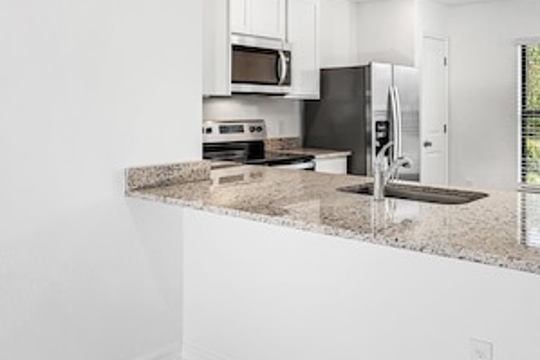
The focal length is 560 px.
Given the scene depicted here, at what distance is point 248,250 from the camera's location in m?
2.70

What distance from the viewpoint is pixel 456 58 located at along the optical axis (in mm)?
5669

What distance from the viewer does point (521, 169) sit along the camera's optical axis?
17.6 feet

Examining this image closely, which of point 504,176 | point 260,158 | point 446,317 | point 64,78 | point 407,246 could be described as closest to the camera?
point 407,246

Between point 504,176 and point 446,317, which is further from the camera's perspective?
point 504,176

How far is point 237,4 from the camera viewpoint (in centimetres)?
408

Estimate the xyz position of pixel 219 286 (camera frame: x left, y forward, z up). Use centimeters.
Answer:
(22, 287, -50)

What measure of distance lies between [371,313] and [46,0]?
5.99 feet

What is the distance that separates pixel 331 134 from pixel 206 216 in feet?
7.81

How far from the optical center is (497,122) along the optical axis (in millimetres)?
5452

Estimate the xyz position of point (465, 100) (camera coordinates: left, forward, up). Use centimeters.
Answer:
(-208, 568, 84)

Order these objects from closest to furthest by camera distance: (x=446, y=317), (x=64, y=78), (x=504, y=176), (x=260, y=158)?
(x=446, y=317)
(x=64, y=78)
(x=260, y=158)
(x=504, y=176)

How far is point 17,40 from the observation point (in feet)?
7.86

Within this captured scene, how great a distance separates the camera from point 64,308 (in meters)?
2.66

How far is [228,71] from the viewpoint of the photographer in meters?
3.42

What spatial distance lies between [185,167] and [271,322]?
0.91 meters

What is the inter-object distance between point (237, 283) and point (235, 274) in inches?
1.7

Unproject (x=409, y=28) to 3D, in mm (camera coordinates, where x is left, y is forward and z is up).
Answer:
(-1338, 5146, 1463)

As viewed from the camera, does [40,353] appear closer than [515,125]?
Yes

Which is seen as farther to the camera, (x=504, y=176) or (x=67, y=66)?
(x=504, y=176)

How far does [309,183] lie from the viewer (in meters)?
2.80

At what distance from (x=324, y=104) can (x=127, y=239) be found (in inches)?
106

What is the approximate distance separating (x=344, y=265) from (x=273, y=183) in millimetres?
704
